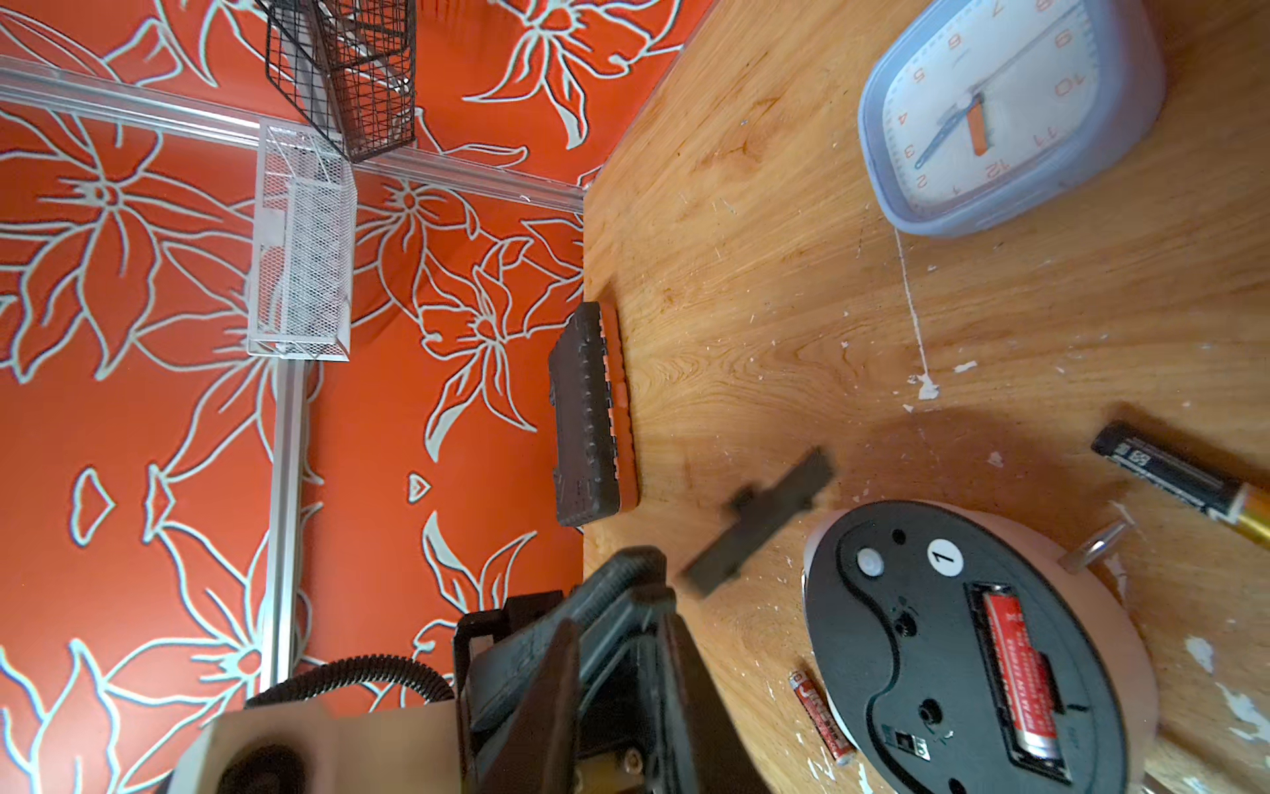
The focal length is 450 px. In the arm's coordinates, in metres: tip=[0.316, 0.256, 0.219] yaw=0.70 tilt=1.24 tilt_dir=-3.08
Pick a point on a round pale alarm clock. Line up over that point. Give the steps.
Round pale alarm clock: at (1016, 92)
Spot straight below the gripper: (1030, 573)
Offset right in the picture ≈ 0.006 m, after correcting for the viewing angle (in raw pixels, the point is left of the landing spot)
Offset up in the picture ≈ 0.172 m
Picture right, in the arm's axes = (cos(yaw), sin(yaw)) = (cos(0.70), sin(0.70)) = (0.765, 0.644)
Picture up, in the arm's axes = (-sin(yaw), cos(yaw)) = (-0.644, 0.765)
Move = offset right · picture right + offset up · picture up = 0.006 · (0.765, 0.644) + 0.172 · (-0.644, 0.765) = (-0.106, 0.135) m
New position = tip + move = (0.316, 0.256) + (-0.106, 0.135) = (0.210, 0.391) m
Distance to move = √((-0.106)² + 0.135²) = 0.172 m
Lined up before moving (within 0.02 m)? 0.172 ≥ 0.02, so no
